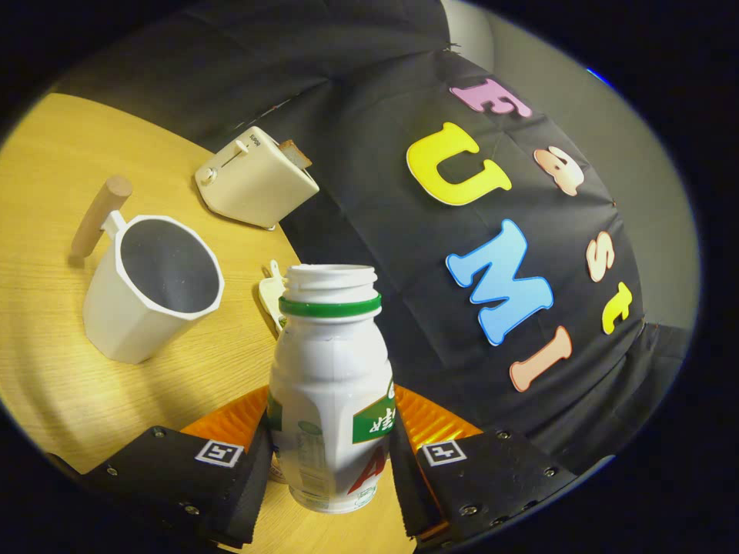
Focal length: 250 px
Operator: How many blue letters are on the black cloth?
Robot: Just one.
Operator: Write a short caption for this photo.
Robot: Gripper holding a white bottle above a table
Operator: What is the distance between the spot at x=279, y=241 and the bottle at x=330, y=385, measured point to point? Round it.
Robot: That's roughly 67 centimeters.
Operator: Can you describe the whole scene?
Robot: A gripper with black and orange fingers holds an open white bottle with a green ring around its neck. Behind it, a white mug with a wooden-looking handle and a cream toaster stand on a light wooden table. Colorful letters are fixed to a black cloth on the right.
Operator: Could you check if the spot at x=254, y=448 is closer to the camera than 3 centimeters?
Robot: no
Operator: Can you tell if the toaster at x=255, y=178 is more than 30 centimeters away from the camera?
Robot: yes
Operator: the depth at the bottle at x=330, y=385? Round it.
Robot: It's 8 centimeters away.
